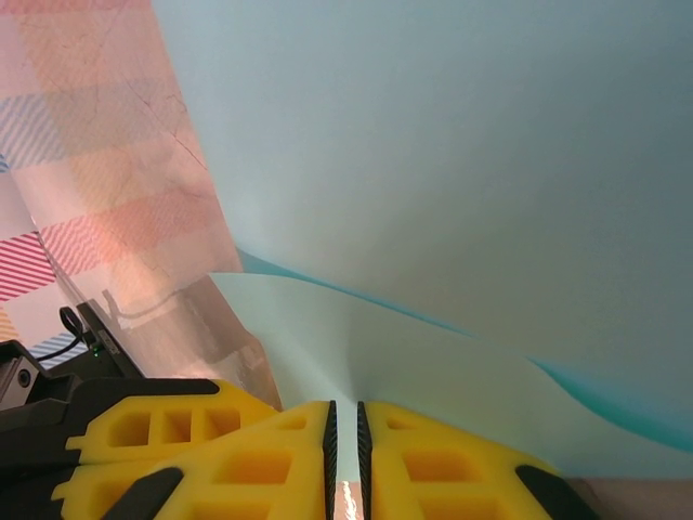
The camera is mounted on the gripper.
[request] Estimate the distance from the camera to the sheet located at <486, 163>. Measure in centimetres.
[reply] About 5.2 cm
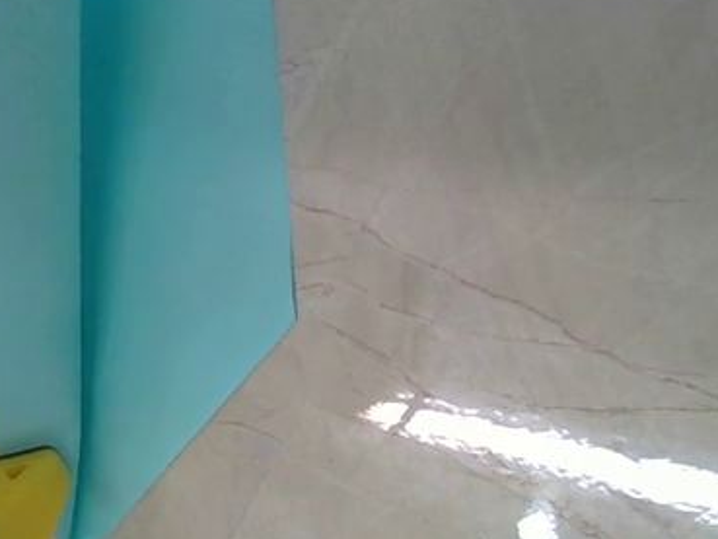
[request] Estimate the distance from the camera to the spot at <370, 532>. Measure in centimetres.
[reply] About 17.3 cm
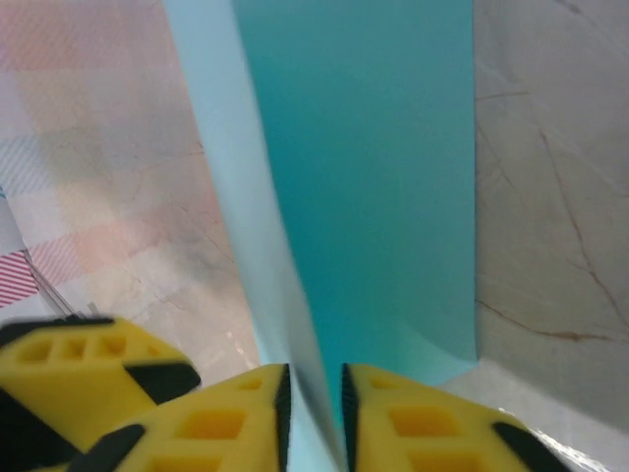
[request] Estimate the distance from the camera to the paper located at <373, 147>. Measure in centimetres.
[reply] About 8.0 cm
